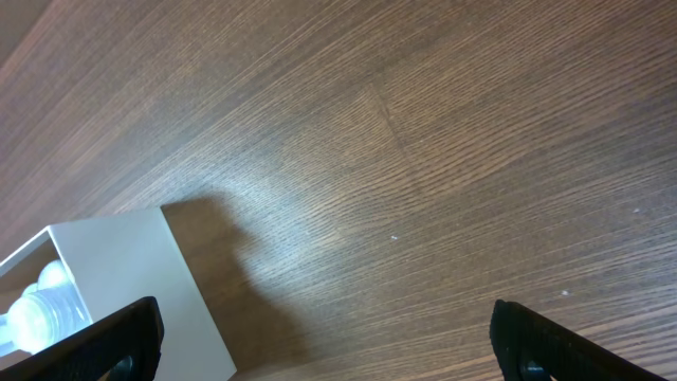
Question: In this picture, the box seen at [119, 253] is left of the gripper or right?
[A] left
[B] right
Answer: [A]

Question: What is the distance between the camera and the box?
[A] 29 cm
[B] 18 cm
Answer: [A]

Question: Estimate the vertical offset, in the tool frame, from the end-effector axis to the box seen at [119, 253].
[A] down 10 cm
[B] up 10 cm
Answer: [A]

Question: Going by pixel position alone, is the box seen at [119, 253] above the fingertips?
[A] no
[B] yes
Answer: [B]

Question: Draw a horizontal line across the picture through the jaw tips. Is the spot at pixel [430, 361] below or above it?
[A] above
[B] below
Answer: [B]

